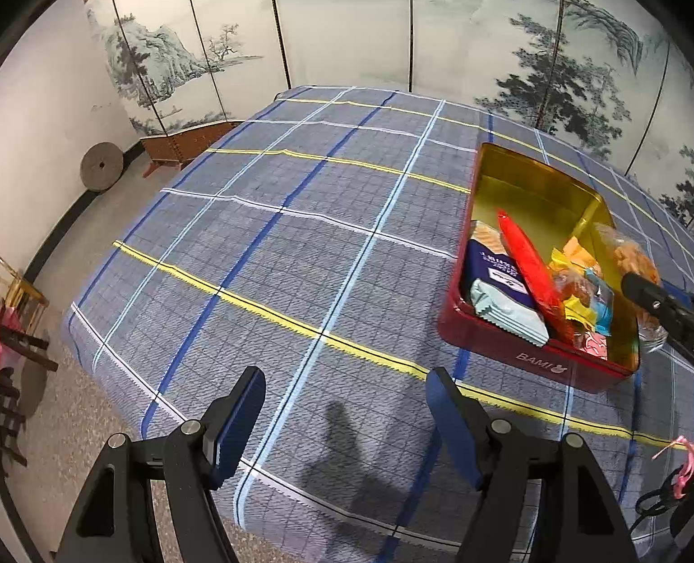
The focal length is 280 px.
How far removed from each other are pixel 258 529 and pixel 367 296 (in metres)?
0.191

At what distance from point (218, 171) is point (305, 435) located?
35.6 centimetres

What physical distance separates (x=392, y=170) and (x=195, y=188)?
26.4cm

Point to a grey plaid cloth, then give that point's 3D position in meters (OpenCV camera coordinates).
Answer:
(300,244), at (-0.042, -0.034, 0.251)

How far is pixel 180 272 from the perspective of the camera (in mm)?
244

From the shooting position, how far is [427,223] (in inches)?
10.17

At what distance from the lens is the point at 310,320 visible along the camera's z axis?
0.208 meters

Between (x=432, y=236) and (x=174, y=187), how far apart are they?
0.360 m

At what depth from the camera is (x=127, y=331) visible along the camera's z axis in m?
0.209

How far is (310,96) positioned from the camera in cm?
49.9

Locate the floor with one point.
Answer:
(53, 272)

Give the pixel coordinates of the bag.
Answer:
[627,259]

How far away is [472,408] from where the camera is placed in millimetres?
80

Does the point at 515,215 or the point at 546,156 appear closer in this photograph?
the point at 515,215

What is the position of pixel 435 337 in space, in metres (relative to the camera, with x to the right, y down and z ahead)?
(0.064, 0.041, 0.193)

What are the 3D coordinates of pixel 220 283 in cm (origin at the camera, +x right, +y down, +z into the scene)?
(-11.4, 0.1, 23.3)

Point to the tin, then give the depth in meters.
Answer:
(521,353), 0.155 meters

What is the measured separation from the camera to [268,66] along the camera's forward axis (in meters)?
0.890

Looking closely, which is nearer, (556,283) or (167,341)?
(556,283)

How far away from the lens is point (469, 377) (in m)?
0.174
